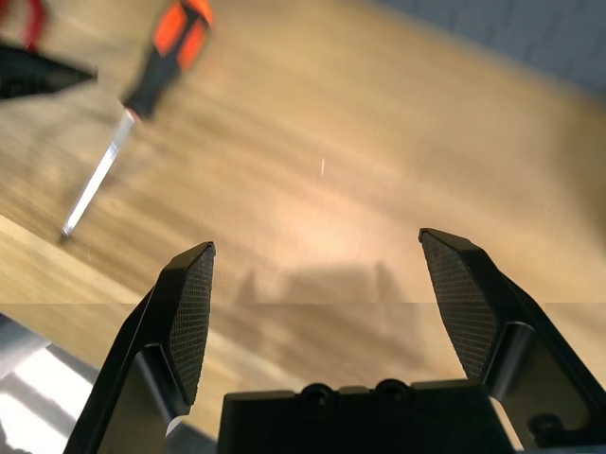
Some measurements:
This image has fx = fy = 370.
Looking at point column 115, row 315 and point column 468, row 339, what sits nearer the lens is point column 468, row 339.
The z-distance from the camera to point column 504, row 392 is 9 cm.
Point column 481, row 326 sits 9 cm from the camera.
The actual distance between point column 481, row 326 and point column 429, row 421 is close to 4 cm.
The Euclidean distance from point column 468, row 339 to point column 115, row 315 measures 23 cm.
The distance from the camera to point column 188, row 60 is 27 cm.
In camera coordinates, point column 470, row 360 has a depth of 9 cm.
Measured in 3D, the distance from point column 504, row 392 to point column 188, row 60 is 27 cm.
